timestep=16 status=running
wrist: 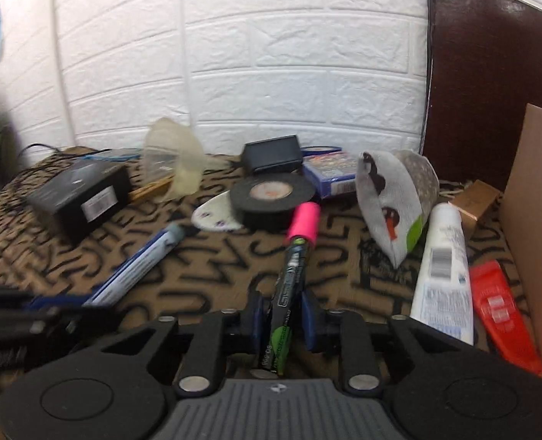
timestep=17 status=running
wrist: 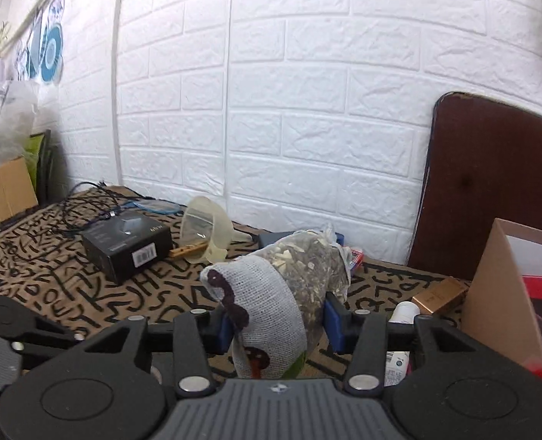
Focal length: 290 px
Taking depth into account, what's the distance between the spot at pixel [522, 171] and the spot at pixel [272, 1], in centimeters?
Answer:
The Euclidean distance from the spot at pixel [522, 171] to the spot at pixel [272, 1] measures 39.0 cm.
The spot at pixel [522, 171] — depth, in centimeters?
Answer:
The estimated depth of the spot at pixel [522, 171] from the camera is 23.6 cm.
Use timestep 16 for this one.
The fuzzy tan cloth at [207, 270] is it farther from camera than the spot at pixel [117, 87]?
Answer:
no
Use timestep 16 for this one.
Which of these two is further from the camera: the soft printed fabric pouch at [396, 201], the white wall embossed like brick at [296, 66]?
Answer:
From the camera's viewpoint, the farther of the soft printed fabric pouch at [396, 201] and the white wall embossed like brick at [296, 66] is the white wall embossed like brick.
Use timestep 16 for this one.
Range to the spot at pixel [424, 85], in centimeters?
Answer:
Seen from the camera, the spot at pixel [424, 85] lies at a depth of 24.7 cm.
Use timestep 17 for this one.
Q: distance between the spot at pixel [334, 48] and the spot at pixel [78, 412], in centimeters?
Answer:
The actual distance between the spot at pixel [334, 48] and the spot at pixel [78, 412] is close to 39.2 cm.
